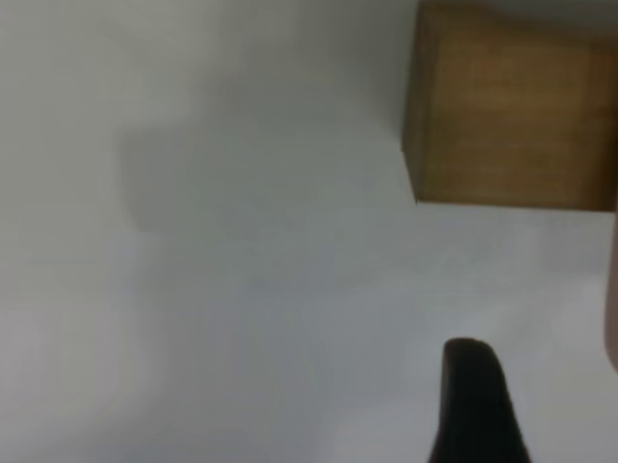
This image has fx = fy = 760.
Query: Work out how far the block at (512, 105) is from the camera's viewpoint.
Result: It's 13.2 centimeters away.
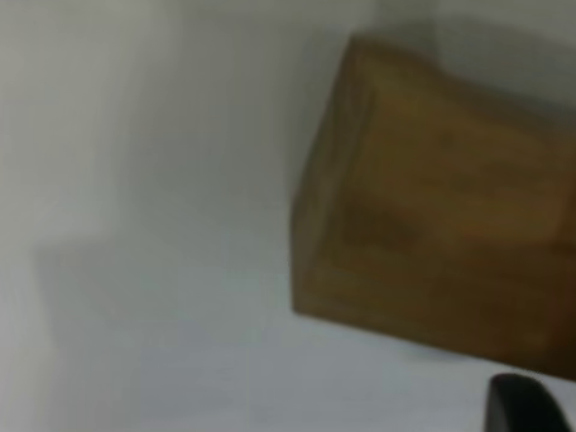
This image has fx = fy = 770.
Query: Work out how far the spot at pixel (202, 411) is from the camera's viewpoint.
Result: It's 15.9 centimeters away.
